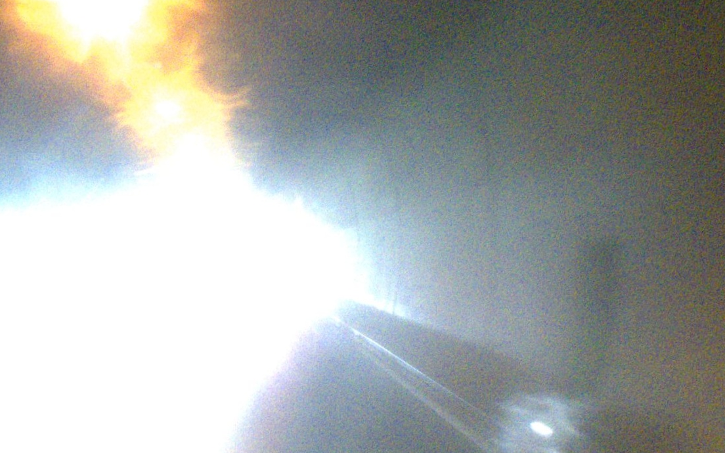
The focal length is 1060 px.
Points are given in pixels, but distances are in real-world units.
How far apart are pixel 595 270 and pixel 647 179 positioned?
2.28 meters

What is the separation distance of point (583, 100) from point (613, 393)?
127 inches

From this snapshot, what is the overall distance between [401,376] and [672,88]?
596 centimetres

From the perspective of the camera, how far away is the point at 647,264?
10492 mm

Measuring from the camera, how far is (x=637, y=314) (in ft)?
34.6

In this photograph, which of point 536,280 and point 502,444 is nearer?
point 502,444

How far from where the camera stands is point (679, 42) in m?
9.43

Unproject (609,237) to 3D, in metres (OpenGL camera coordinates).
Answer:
(2.69, -0.12, -11.87)

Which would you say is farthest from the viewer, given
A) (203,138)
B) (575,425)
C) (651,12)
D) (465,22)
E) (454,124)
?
(203,138)

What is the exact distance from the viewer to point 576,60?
39.7 feet

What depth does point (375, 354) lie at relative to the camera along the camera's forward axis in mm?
17802

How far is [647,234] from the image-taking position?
1042 centimetres

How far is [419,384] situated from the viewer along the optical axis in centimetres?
1352

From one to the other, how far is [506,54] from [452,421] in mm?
5886

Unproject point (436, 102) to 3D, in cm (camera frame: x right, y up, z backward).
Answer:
(134, 216, -1973)

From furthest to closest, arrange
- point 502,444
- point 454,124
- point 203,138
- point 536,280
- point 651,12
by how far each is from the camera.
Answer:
point 203,138, point 454,124, point 536,280, point 651,12, point 502,444

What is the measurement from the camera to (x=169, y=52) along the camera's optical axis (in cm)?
1893

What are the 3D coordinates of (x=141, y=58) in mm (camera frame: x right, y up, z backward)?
(-3954, 2863, -18793)

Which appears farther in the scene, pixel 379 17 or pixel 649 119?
pixel 379 17

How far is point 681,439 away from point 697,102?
8.83ft

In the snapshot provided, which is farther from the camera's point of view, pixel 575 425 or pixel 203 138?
pixel 203 138

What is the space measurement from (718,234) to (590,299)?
145 inches

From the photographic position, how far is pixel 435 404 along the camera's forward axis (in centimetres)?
1165
